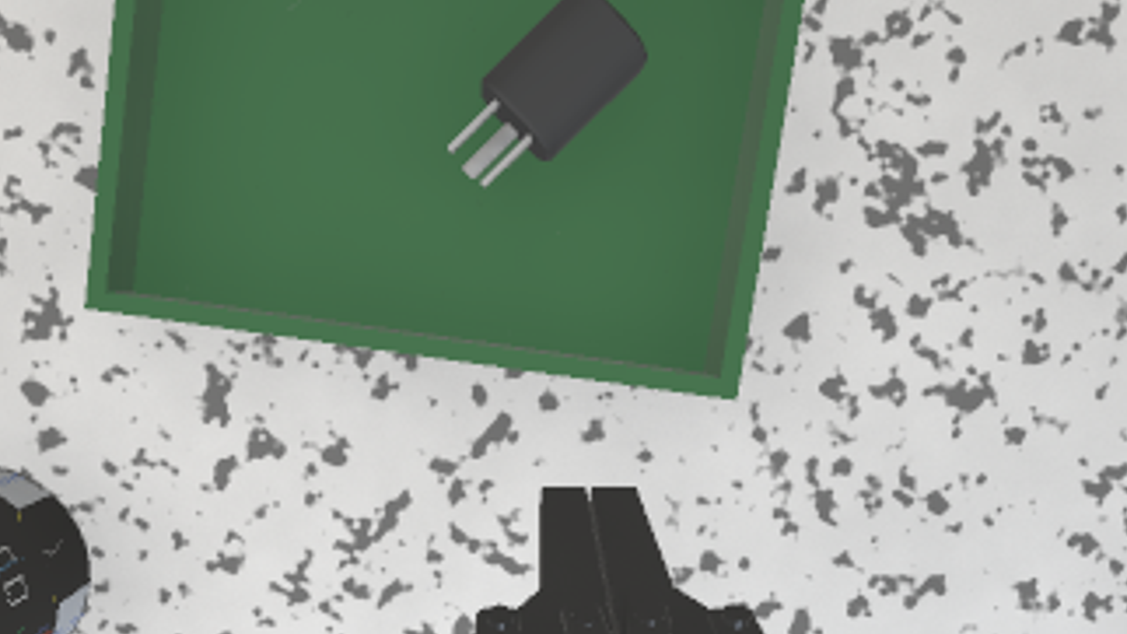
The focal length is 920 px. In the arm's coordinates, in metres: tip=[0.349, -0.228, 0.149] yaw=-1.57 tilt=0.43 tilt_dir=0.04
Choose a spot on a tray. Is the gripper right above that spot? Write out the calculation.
Tray: at (369, 54)
Where the gripper would land: (557, 447)
Offset right in the image ≈ -0.054 m
Offset up in the image ≈ 0.115 m
Image right, in the arm's axes = (cos(yaw), sin(yaw)) = (cos(-1.57), sin(-1.57)) = (0.001, -1.000)
Image up, in the arm's axes = (-sin(yaw), cos(yaw)) = (1.000, 0.001)
Move = offset right × image right + offset up × image up = -0.054 × (0.001, -1.000) + 0.115 × (1.000, 0.001) = (0.115, 0.054) m
Target = tip + move = (0.349, -0.228) + (0.115, 0.054) = (0.464, -0.174) m
Distance to move = √(0.115² + 0.054²) = 0.127 m
Lined up (within 0.02 m)? 0.127 ≥ 0.02, so no
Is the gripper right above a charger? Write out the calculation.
Charger: at (554, 82)
Where the gripper would land: (557, 447)
Offset right in the image ≈ -0.003 m
Offset up in the image ≈ 0.100 m
Image right, in the arm's axes = (cos(yaw), sin(yaw)) = (cos(-1.57), sin(-1.57)) = (0.001, -1.000)
Image up, in the arm's axes = (-sin(yaw), cos(yaw)) = (1.000, 0.001)
Move = offset right × image right + offset up × image up = -0.003 × (0.001, -1.000) + 0.100 × (1.000, 0.001) = (0.100, 0.003) m
Target = tip + move = (0.349, -0.228) + (0.100, 0.003) = (0.449, -0.225) m
Distance to move = √(0.100² + 0.003²) = 0.100 m
Lined up (within 0.02 m)? 0.100 ≥ 0.02, so no
